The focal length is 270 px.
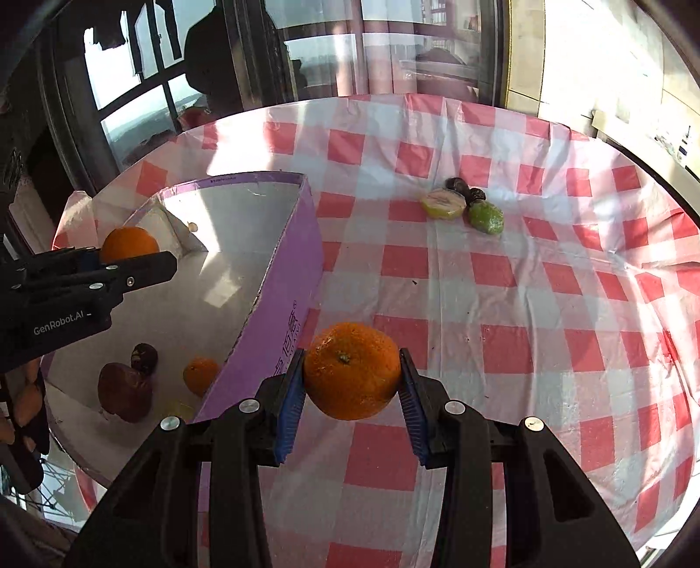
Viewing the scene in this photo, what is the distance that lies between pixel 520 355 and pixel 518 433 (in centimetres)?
20.7

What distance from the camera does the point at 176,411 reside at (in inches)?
8.56

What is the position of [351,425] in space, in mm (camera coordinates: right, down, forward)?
(0, 114, 208)

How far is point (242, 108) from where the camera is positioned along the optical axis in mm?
391

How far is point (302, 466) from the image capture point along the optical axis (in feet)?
0.612

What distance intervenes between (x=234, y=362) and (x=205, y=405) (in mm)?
29

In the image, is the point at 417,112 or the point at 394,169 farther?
the point at 394,169

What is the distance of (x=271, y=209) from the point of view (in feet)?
0.977

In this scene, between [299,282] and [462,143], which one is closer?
[299,282]

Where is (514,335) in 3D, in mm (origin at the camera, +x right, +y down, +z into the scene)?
(173, 48, 245)

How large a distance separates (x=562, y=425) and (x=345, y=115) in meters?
0.482

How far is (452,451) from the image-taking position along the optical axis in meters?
0.061

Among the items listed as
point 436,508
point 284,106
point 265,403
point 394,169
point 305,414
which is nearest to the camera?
point 265,403

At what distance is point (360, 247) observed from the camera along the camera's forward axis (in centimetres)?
34.9

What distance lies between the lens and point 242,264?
34.3 centimetres

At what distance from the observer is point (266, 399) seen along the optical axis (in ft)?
0.275

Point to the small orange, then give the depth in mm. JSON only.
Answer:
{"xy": [352, 371], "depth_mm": 95}

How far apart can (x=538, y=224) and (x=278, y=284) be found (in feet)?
1.378
